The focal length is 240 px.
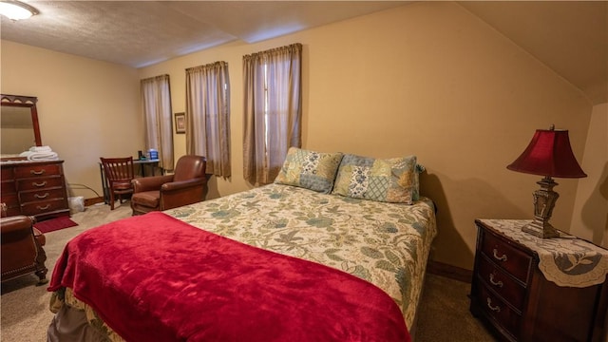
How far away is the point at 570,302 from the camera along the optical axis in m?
1.24

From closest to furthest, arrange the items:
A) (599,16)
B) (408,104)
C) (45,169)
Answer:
(599,16), (408,104), (45,169)

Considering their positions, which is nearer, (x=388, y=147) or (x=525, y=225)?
(x=525, y=225)

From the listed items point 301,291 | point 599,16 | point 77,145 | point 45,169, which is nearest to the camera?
point 301,291

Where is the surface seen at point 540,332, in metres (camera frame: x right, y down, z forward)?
(1.24, 0.85, 1.26)

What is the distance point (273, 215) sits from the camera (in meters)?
1.66

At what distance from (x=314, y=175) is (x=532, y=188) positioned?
1.76 metres

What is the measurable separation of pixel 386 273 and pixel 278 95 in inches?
97.4

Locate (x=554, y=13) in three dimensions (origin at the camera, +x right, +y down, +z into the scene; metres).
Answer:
(1.44, -0.91, 1.39)

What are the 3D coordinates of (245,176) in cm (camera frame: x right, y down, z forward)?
(-80, 7, 329)

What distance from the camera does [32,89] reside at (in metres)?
3.55

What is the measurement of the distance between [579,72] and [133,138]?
6078mm

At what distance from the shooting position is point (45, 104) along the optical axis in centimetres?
367

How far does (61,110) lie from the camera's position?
3830mm

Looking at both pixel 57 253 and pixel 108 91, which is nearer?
pixel 57 253

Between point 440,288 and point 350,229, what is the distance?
1275 millimetres

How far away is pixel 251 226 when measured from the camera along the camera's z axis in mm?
1455

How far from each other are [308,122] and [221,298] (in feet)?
7.62

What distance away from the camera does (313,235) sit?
133cm

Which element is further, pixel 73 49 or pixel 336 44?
pixel 73 49

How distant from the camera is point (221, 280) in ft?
2.90

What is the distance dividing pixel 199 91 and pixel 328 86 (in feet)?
6.98

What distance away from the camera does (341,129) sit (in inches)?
105
